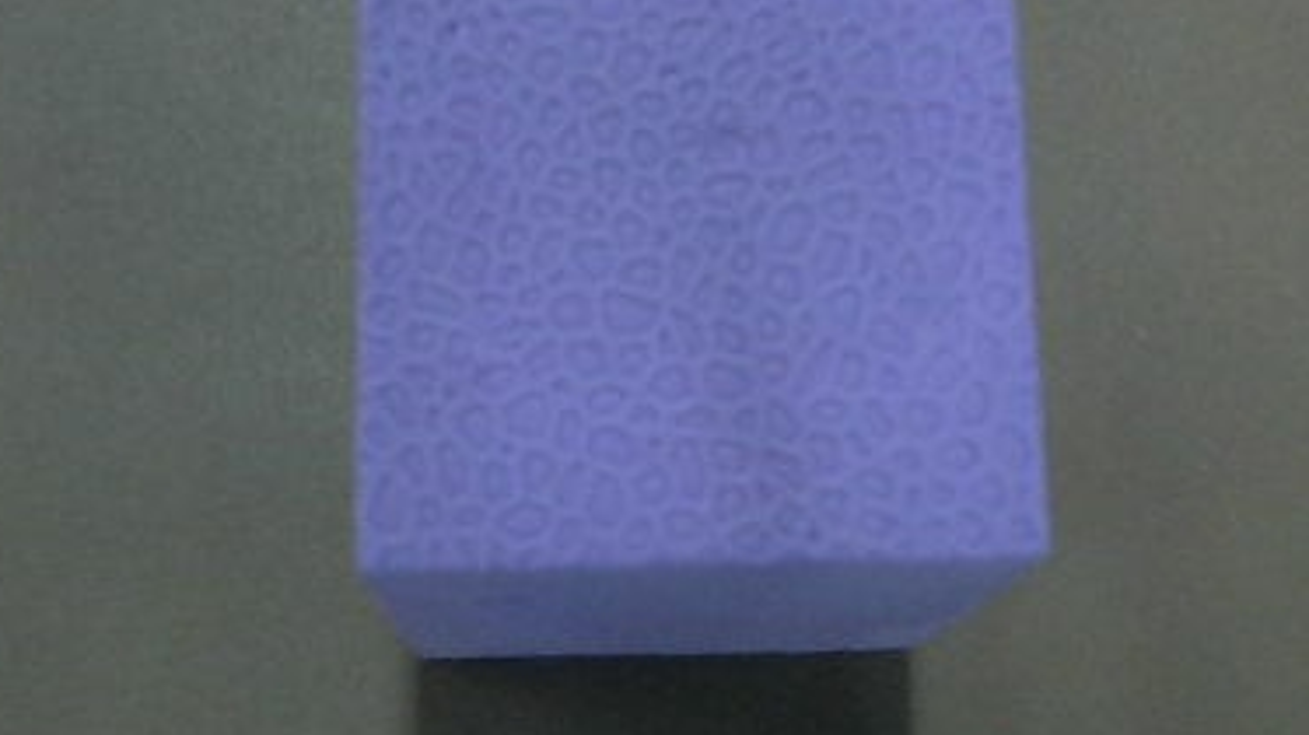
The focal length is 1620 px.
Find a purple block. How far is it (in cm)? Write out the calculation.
Position in the image: (701, 292)
Edges: (358, 296), (1034, 286)
Size in pixels = √((1034 − 358)² + (296 − 286)²) = 676 px
True size ≈ 6.0 cm
Depth = focal length × true size ÷ size in pixels = 1620 × 6.0 ÷ 676 = 14.4 cm
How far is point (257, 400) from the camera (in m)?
0.203
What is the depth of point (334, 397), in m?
0.203
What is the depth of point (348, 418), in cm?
20.3
